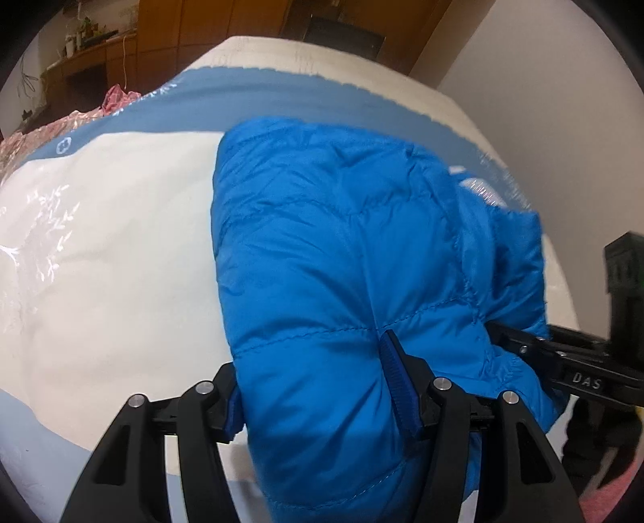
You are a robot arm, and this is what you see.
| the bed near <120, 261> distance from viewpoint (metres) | 0.15 |
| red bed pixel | Not found. |
